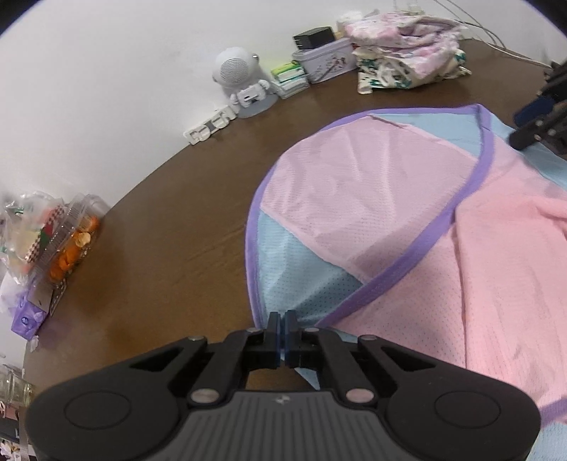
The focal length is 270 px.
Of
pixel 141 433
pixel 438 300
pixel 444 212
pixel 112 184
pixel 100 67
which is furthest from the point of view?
pixel 112 184

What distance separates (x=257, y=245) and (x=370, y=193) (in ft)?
0.34

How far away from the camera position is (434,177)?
0.600 ft

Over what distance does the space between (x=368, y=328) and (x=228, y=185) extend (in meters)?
0.24

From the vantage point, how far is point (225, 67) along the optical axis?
349 mm

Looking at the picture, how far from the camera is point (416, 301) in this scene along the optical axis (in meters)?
0.14

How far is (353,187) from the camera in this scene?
8.43 inches

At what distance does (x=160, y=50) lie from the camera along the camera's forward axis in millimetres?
334

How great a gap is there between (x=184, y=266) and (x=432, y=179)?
0.807 feet

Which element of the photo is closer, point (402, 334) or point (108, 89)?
point (402, 334)

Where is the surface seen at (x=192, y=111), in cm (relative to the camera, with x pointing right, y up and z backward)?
(-18.1, 28.7, -44.6)

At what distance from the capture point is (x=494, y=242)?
0.13m

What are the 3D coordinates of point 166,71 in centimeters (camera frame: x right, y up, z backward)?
(-22.1, 34.8, -37.0)

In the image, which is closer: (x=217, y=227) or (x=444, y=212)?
(x=444, y=212)

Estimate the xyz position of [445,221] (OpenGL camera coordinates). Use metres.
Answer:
(0.110, 0.024, -0.155)

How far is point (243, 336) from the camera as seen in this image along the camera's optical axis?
0.10 m

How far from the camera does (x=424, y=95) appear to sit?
25.9 centimetres

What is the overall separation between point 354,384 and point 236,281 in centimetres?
16.6

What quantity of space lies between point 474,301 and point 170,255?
291 mm

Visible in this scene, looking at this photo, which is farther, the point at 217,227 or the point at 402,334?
the point at 217,227

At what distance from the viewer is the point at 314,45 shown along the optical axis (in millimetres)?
355

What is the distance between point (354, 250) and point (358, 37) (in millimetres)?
317

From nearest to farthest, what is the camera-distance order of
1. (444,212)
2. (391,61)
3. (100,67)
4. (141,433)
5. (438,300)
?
(141,433) → (438,300) → (444,212) → (391,61) → (100,67)
